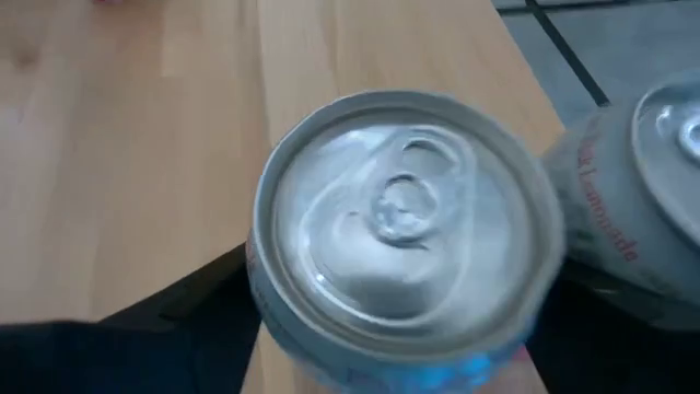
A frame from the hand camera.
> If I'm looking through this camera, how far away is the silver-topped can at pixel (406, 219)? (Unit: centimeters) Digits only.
7.9
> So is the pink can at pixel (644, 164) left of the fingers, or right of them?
right
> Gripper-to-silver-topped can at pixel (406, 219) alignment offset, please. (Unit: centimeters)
0.2 to the right / 2.3 up
